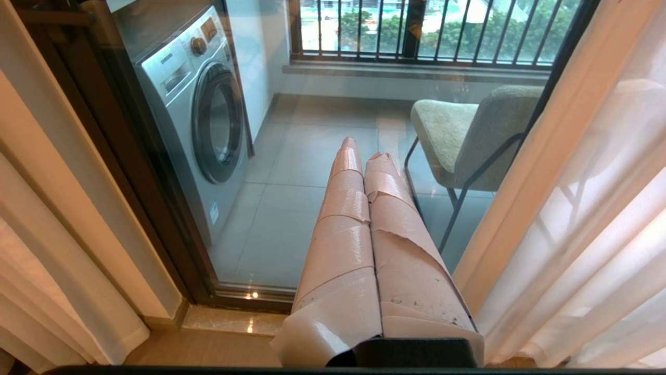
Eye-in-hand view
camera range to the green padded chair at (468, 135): 30 inches
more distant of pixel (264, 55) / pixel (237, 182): Pixel (237, 182)
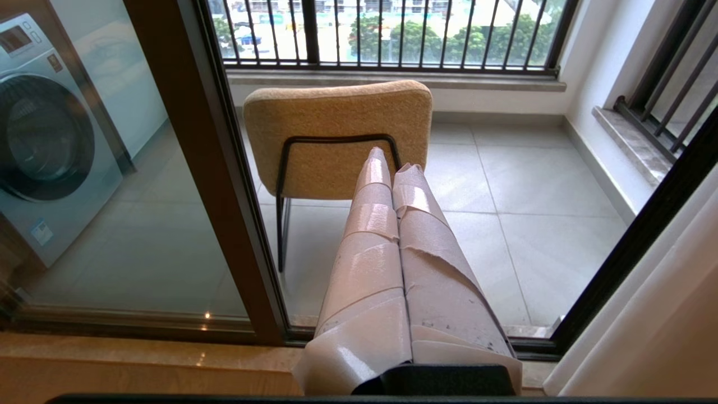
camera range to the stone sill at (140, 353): 52 inches
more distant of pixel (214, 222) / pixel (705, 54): Pixel (705, 54)
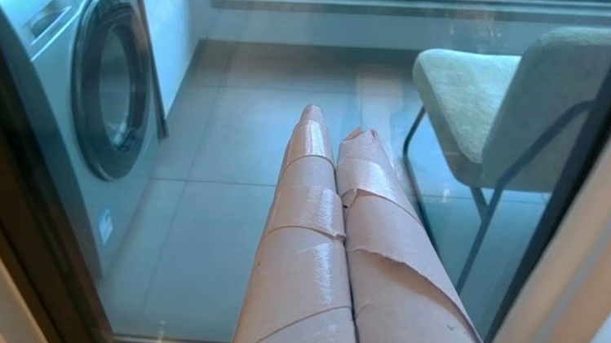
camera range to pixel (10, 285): 43 inches
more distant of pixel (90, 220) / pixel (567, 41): Pixel (90, 220)
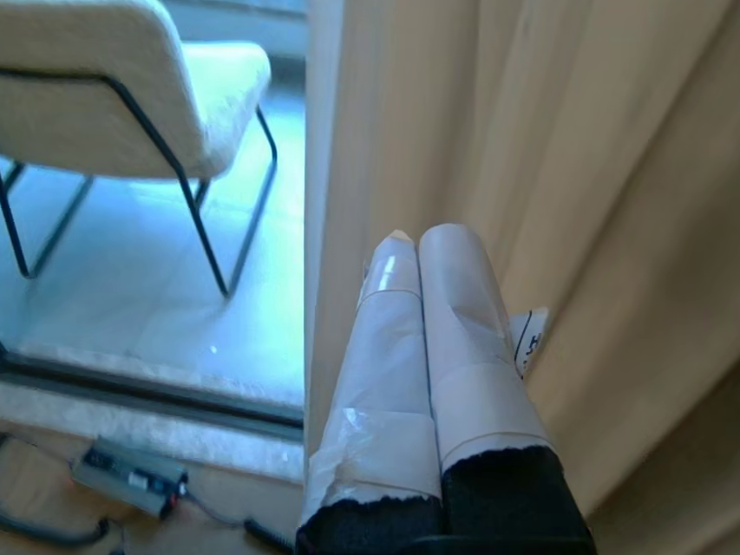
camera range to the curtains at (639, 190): 13 inches
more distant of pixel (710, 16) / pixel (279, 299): Pixel (279, 299)
